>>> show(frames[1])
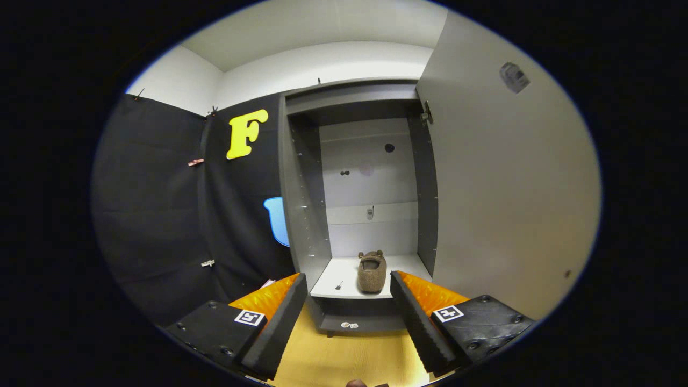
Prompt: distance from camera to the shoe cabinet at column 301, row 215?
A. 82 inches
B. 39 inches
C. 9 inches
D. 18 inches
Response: D.

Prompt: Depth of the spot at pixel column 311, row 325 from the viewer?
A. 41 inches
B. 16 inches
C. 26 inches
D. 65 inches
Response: B.

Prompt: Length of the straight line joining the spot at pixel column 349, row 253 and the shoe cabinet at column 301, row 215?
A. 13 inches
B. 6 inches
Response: A.

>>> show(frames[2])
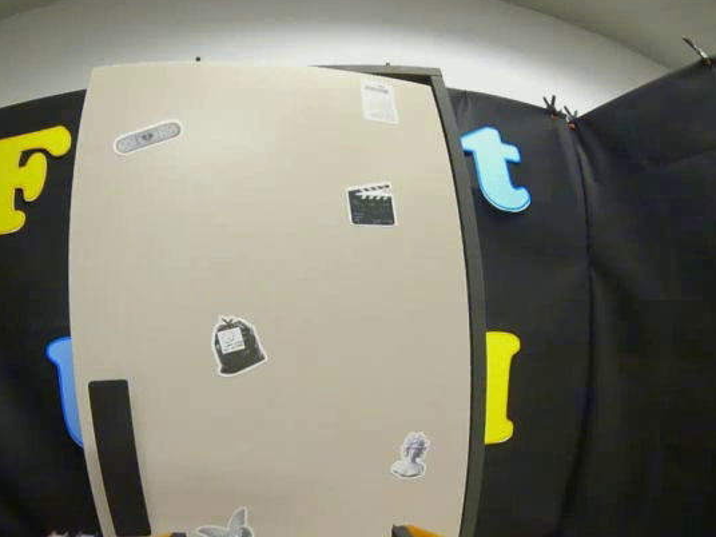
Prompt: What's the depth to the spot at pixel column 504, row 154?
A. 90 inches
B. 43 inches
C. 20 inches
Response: B.

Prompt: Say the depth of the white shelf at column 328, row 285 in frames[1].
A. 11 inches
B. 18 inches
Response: B.

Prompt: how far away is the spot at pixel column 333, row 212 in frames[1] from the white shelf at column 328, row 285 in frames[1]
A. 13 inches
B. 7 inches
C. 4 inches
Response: A.

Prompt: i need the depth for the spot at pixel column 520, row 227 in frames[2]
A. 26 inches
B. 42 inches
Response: B.

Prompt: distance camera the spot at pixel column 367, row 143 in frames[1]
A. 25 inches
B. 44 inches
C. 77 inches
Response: A.

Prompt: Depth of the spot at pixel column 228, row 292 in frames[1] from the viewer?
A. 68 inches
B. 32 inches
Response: B.

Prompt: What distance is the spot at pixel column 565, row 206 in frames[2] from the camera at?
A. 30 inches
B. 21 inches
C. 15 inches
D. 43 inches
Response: D.

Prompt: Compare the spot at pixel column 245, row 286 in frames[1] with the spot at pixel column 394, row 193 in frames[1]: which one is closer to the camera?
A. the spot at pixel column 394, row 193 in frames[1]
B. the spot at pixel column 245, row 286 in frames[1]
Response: A.

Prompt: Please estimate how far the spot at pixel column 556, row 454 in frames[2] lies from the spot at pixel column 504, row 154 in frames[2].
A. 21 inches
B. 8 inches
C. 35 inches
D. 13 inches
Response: C.

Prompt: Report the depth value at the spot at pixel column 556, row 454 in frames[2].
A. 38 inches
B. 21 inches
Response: A.

